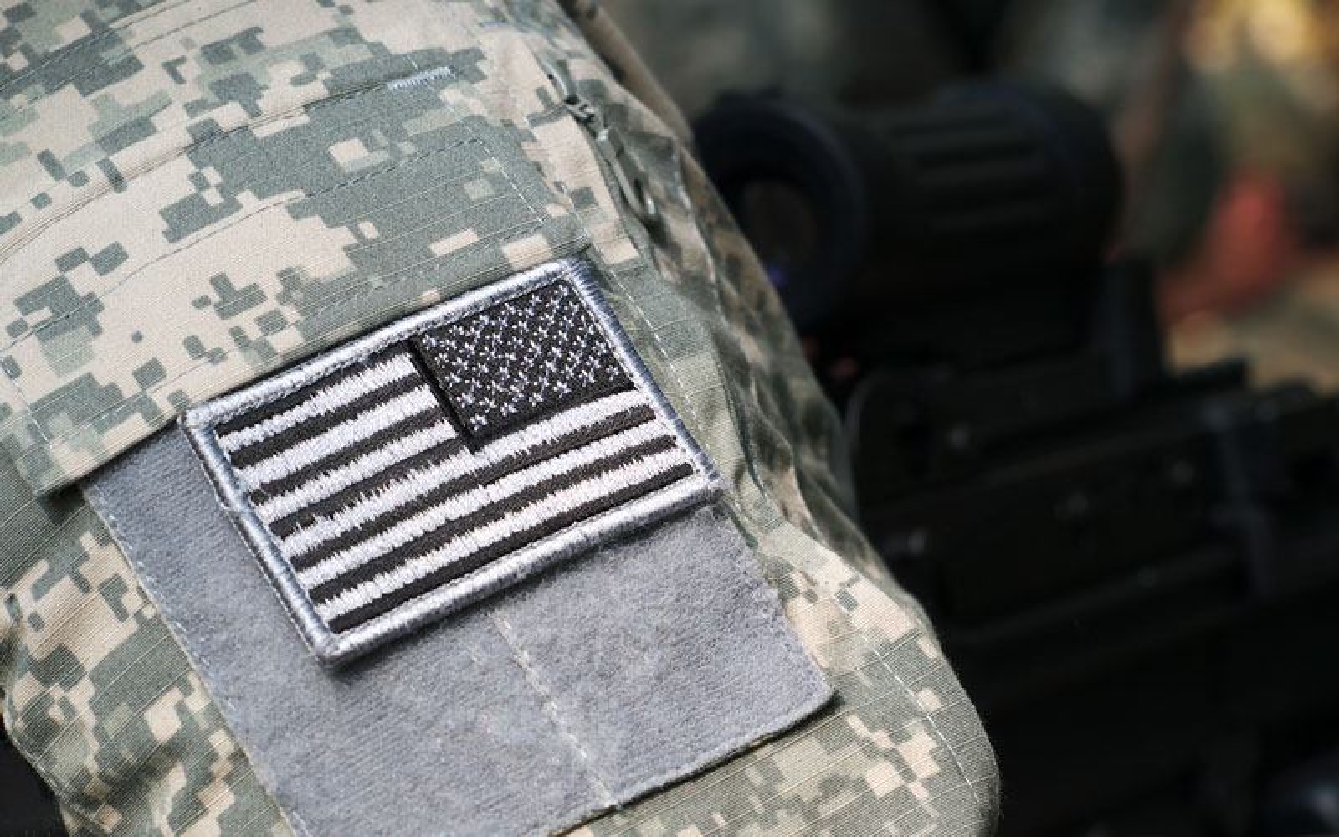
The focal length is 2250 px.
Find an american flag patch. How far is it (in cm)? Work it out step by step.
Location: (446, 456)
Endpoints: (240, 521), (656, 390)
Size in pixels = sqrt((656 - 240)^2 + (521 - 390)^2) = 436 px
Physical size ≈ 7.9 cm
Distance from the camera = focal length * physical size / size in pixels = 2250 * 7.9 / 436 = 40.8 cm
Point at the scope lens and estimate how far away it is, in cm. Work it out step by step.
Location: (779, 226)
Endpoints: (759, 178), (797, 275)
Size in pixels = sqrt((797 - 759)^2 + (275 - 178)^2) = 104 px
Physical size ≈ 3.4 cm
Distance from the camera = focal length * physical size / size in pixels = 2250 * 3.4 / 104 = 73.6 cm
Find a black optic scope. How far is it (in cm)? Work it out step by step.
Location: (913, 193)
Endpoints: (722, 193), (1120, 189)
Size in pixels = sqrt((1120 - 722)^2 + (193 - 189)^2) = 398 px
Physical size ≈ 13.1 cm
Distance from the camera = focal length * physical size / size in pixels = 2250 * 13.1 / 398 = 74.1 cm
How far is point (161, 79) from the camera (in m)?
0.434
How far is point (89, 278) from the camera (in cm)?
41.2
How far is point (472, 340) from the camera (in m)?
0.414
